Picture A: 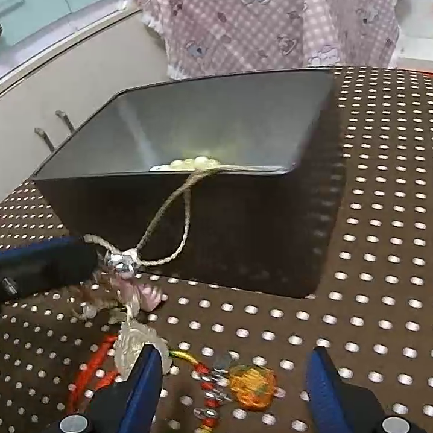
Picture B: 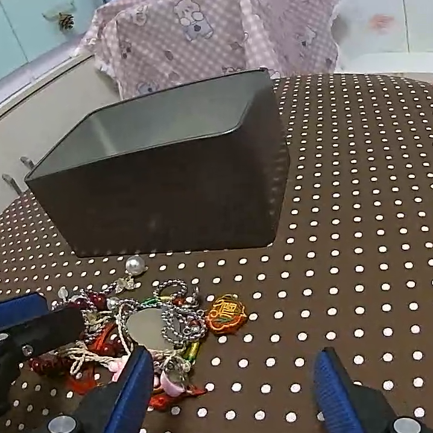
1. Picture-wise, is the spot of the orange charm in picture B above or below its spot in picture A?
above
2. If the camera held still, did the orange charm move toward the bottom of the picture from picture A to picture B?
no
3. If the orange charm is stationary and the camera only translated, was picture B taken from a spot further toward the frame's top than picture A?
no
